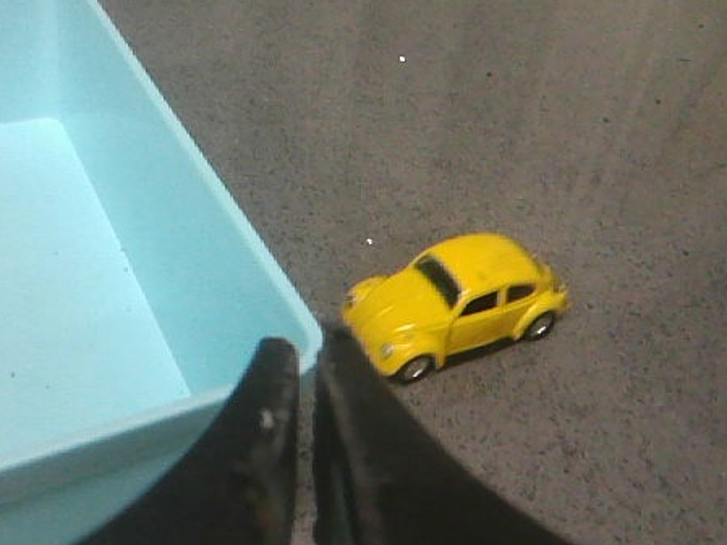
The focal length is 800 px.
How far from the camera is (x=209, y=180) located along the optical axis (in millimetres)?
257

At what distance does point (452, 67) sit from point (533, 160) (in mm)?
129

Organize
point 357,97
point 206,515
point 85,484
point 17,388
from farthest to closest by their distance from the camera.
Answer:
point 357,97
point 17,388
point 85,484
point 206,515

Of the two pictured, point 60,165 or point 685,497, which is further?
point 60,165

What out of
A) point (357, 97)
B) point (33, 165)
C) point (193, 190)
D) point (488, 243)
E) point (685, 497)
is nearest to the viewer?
point (193, 190)

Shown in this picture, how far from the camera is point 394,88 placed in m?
0.565

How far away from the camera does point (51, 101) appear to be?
0.435 meters

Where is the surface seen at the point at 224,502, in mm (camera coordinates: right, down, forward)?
(-12, 20, 70)

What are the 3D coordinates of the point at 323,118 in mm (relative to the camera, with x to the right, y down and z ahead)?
(-26, -101, 515)

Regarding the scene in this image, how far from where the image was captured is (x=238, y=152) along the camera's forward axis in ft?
1.528

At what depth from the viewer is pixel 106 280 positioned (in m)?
0.357

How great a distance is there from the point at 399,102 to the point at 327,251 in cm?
18.0

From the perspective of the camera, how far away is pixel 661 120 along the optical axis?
589mm

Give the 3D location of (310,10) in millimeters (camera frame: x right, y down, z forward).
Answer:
(-44, -217, 646)

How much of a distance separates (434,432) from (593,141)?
29.0 cm

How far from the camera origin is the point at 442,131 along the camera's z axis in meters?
0.527

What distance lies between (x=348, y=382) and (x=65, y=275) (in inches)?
11.43

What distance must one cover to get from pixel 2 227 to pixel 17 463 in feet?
0.758

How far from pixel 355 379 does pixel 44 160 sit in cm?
36.6

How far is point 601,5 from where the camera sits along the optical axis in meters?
0.752

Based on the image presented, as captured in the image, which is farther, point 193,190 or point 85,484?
point 193,190

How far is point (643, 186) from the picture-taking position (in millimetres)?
513
